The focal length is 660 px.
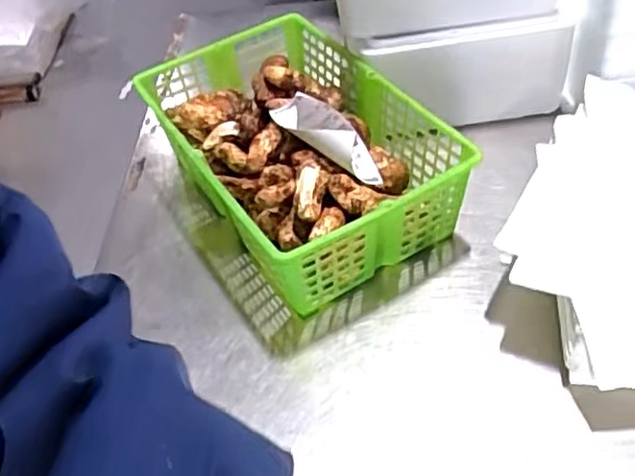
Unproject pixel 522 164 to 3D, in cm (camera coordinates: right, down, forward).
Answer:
(22.4, -8.0, 72.4)

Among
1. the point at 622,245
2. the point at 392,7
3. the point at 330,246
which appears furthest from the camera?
the point at 392,7

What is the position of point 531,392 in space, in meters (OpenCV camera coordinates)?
(0.177, 0.127, 0.542)

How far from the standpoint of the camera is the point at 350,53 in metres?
0.739

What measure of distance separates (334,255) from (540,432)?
219 millimetres

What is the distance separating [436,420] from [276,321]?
176mm

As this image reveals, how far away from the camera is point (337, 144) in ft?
2.148

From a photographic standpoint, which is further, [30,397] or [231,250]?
[231,250]

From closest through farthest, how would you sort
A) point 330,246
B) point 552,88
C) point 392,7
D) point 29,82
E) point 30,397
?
1. point 30,397
2. point 330,246
3. point 552,88
4. point 392,7
5. point 29,82

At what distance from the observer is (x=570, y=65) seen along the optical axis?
728 millimetres

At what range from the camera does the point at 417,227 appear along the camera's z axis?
0.625 metres

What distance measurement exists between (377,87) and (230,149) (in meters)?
0.168

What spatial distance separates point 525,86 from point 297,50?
0.280m

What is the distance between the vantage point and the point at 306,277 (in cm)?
57.8

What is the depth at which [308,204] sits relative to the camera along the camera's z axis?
0.627 meters

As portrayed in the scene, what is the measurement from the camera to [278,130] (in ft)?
2.280

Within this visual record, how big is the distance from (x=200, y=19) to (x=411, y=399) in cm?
81.2

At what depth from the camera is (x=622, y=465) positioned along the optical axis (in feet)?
1.585

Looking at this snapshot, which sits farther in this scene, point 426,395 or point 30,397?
point 426,395

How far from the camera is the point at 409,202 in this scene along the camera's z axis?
578mm

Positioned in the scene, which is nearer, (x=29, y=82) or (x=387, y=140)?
(x=387, y=140)

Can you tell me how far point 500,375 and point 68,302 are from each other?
0.386 meters

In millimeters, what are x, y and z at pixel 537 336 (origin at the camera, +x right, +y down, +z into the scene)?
(190, 85, 567)
